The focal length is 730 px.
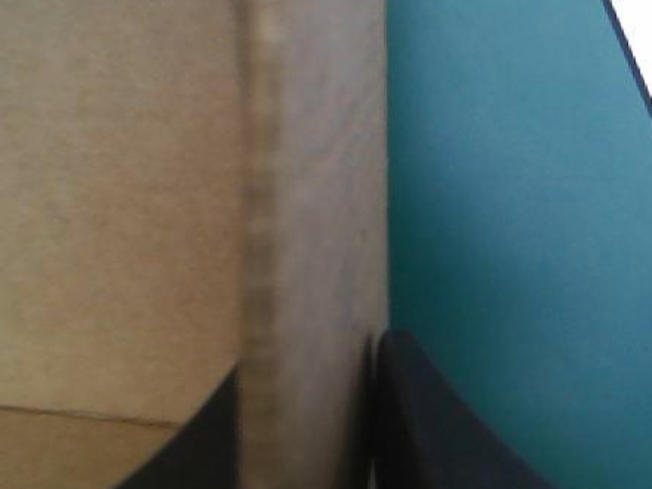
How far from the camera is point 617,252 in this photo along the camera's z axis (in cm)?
23.1

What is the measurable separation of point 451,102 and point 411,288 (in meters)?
0.062

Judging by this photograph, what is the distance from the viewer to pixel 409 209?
9.45 inches

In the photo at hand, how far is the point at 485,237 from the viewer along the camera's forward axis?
23.7 centimetres

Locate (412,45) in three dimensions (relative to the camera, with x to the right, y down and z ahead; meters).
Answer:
(0.029, -0.066, 0.237)

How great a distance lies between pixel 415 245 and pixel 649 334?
77mm

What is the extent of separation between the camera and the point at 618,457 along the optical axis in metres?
0.235

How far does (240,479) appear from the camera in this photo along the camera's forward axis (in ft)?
0.250

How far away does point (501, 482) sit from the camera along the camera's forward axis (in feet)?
0.259

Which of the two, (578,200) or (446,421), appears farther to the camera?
(578,200)

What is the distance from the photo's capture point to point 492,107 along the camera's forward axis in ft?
0.769

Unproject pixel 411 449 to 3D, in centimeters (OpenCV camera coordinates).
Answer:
(1.0, 2.4, 8.8)

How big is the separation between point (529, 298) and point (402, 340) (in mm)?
132

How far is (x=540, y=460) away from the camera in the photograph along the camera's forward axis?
0.784 ft

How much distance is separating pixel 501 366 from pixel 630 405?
40 millimetres

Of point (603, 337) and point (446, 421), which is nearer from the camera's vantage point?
point (446, 421)

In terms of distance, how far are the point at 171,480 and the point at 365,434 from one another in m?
0.049

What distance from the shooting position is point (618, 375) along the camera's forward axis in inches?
9.20

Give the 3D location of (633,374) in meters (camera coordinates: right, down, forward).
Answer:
(0.096, 0.040, 0.233)
